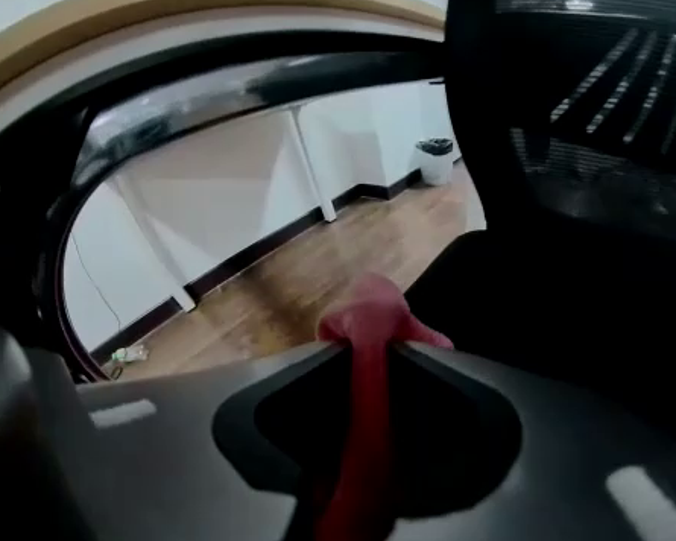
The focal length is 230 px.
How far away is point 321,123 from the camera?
1.143 meters

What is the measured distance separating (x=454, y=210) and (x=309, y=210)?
844 mm

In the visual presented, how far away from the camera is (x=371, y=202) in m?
1.444

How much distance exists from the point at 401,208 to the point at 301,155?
655mm

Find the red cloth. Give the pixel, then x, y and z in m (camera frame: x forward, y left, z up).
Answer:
(374, 309), at (0.120, -0.019, -0.020)

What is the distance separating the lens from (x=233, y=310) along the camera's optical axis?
1.008 m

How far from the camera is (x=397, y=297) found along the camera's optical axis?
0.416 feet

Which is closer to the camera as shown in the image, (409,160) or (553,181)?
(553,181)

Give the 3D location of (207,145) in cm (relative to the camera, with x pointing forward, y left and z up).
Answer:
(89.4, 61.3, 53.6)

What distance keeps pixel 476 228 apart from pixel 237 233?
3.585 feet

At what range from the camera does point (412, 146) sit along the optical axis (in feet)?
4.429

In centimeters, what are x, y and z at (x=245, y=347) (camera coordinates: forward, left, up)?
(83.1, 33.7, -28.2)

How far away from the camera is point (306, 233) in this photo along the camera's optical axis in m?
1.357

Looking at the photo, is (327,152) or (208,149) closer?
(208,149)

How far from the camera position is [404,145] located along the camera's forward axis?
1.301 metres

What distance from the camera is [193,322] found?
1.018 m

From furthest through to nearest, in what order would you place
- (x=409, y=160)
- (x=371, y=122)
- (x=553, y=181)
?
(x=409, y=160), (x=371, y=122), (x=553, y=181)

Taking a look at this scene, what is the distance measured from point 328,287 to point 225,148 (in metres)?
0.798
